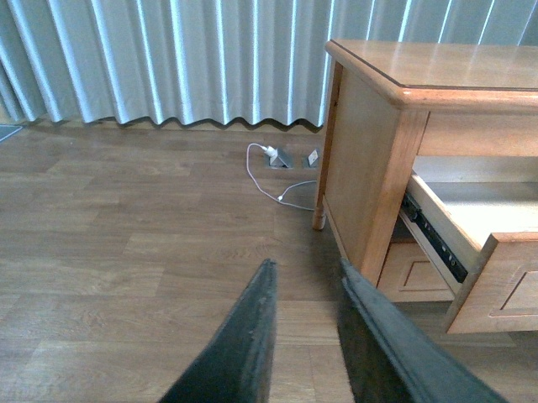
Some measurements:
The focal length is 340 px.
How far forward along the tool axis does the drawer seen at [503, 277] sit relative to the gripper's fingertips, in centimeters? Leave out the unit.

17.4

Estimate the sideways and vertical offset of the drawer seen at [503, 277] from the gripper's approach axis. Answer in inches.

right by 8.9, down by 6.4

